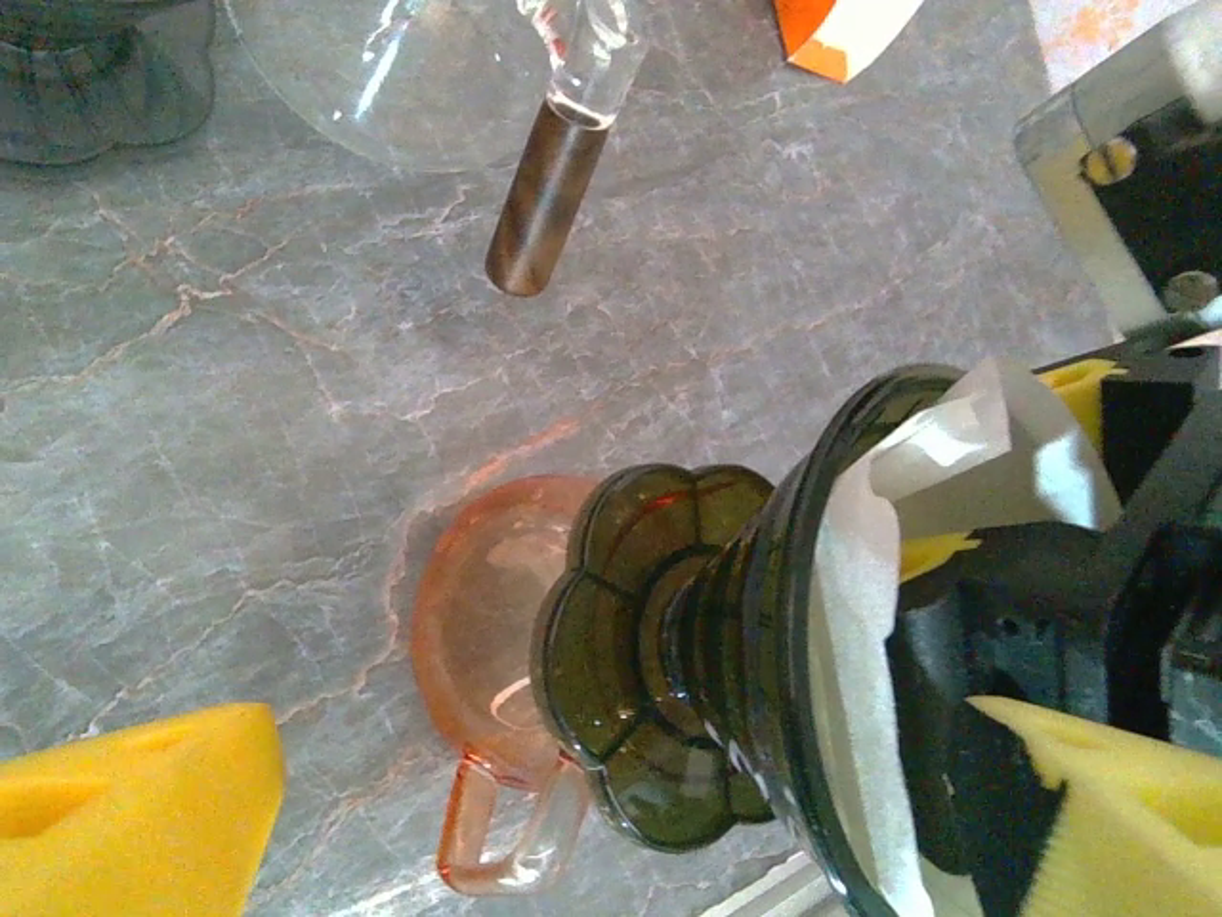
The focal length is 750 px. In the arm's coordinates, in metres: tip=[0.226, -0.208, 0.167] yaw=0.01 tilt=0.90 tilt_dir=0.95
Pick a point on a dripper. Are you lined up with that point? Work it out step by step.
Dripper: pixel (707, 648)
Spot straight below the gripper: (295, 684)
Gap right in the picture ≈ 0.048 m
Gap up in the picture ≈ 0.011 m
Picture right, in the arm's axes = (cos(yaw), sin(yaw)) = (cos(0.01), sin(0.01)) = (1.000, 0.010)
Picture up, in the arm's axes = (-sin(yaw), cos(yaw)) = (-0.010, 1.000)
Move = gap right × picture right + gap up × picture up = 0.048 × (1.000, 0.010) + 0.011 × (-0.010, 1.000) = (0.048, 0.011) m
New position = tip + move = (0.226, -0.208) + (0.048, 0.011) = (0.274, -0.197) m
Length of the move = √(0.048² + 0.011²) = 0.049 m
Lined up (within 0.02 m)? 0.049 ≥ 0.02, so no
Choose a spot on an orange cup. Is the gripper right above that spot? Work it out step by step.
Orange cup: pixel (480, 612)
Spot straight below the gripper: (295, 684)
Gap right in the picture ≈ 0.057 m
Gap up in the picture ≈ 0.022 m
Picture right, in the arm's axes = (cos(yaw), sin(yaw)) = (cos(0.01), sin(0.01)) = (1.000, 0.010)
Picture up, in the arm's axes = (-sin(yaw), cos(yaw)) = (-0.010, 1.000)
Move = gap right × picture right + gap up × picture up = 0.057 × (1.000, 0.010) + 0.022 × (-0.010, 1.000) = (0.057, 0.023) m
New position = tip + move = (0.226, -0.208) + (0.057, 0.023) = (0.283, -0.185) m
Length of the move = √(0.057² + 0.023²) = 0.061 m
Lined up (within 0.02 m)? 0.061 ≥ 0.02, so no
